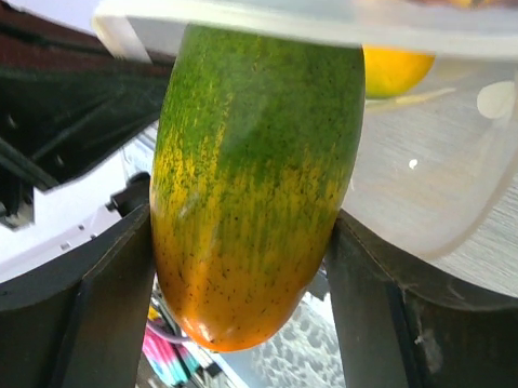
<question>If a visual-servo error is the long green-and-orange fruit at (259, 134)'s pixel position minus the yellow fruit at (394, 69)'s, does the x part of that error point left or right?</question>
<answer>left</answer>
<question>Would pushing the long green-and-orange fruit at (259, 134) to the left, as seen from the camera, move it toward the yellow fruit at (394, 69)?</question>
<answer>no</answer>
